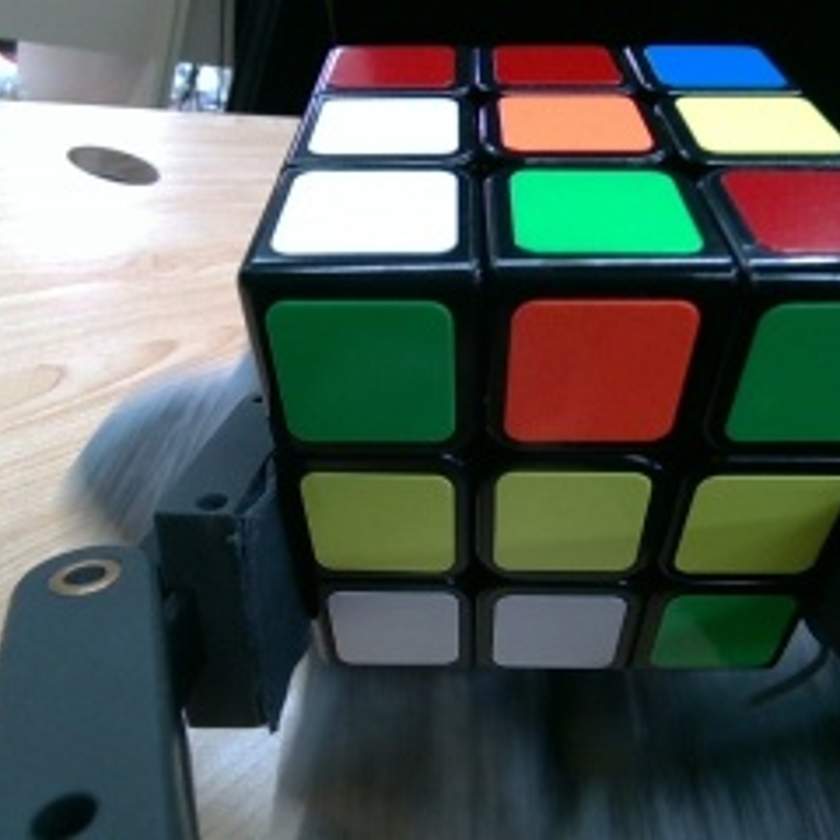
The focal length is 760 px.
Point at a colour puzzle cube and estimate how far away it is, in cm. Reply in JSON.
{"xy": [607, 292], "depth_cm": 6.5}
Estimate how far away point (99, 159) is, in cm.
43.2
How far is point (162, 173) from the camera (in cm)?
45.1
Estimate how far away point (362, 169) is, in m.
0.08
